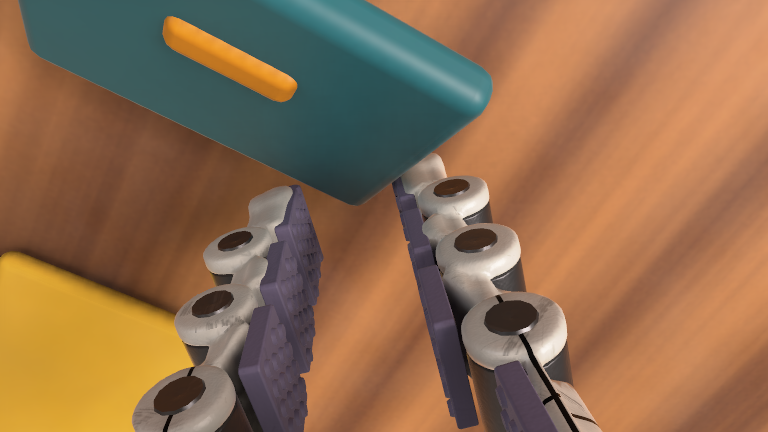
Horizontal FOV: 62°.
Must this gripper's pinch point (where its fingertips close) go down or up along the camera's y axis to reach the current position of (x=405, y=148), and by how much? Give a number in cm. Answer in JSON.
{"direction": "up", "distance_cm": 2.0}

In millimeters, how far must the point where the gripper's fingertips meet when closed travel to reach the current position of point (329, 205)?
45

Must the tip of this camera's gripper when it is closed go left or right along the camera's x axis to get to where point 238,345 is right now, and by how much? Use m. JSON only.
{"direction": "left", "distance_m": 0.018}

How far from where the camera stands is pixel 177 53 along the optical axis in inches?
4.77

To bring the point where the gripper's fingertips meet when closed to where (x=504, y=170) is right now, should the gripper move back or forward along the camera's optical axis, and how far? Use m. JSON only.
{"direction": "forward", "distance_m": 0.039}

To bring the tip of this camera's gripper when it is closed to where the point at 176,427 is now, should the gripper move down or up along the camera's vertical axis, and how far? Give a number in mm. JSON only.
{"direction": "down", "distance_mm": 22}

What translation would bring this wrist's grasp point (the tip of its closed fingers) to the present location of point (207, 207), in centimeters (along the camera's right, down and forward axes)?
(-4.6, -0.9, 4.2)

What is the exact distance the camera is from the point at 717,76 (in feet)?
0.582

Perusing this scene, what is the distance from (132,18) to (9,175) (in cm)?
9.6

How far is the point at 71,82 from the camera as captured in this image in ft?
0.566

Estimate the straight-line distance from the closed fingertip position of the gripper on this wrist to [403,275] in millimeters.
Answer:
58

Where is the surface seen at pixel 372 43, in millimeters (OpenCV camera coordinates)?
(-2, -27, 102)

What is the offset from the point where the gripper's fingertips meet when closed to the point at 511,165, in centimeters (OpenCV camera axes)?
(4.4, -2.2, 3.9)

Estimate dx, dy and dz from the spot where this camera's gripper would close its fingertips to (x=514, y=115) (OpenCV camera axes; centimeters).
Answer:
(4.3, -3.5, 3.2)

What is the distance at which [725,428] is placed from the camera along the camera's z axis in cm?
24.1

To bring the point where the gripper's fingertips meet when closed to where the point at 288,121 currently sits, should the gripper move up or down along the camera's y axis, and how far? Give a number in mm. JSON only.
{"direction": "up", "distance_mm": 26}

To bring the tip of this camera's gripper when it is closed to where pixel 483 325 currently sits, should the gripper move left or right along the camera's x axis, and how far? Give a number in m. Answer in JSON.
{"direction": "right", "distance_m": 0.021}

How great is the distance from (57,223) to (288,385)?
11.7cm

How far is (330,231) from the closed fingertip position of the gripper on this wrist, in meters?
0.048

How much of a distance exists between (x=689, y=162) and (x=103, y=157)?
17.0 centimetres
